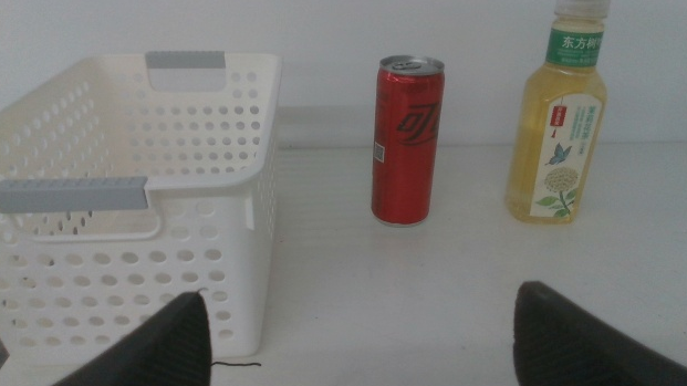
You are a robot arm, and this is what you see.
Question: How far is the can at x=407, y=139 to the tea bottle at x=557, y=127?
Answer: 12.6 cm.

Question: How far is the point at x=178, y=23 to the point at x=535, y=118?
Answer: 38.4 cm.

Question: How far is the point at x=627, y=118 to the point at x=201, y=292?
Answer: 56.4 cm.

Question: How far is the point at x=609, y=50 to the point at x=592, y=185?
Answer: 16.5 cm.

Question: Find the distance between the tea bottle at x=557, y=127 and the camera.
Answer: 41.8 cm.

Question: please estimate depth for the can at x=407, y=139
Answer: 41.3 cm.

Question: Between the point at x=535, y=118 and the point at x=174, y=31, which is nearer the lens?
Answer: The point at x=535, y=118.

